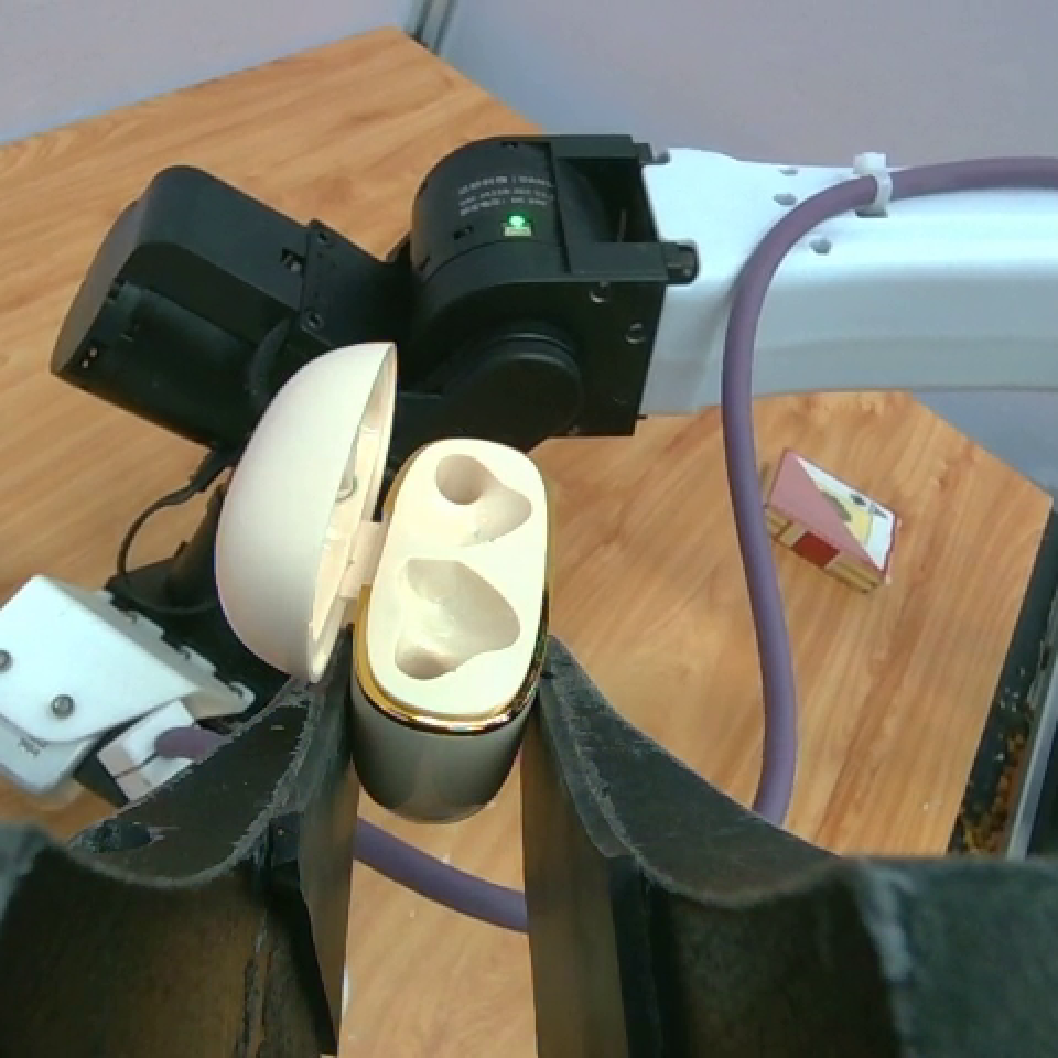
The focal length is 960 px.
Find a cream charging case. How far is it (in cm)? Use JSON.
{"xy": [419, 571], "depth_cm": 11.9}
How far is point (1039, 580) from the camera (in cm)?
71.9
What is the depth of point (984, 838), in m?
0.550
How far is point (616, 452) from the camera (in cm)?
62.2
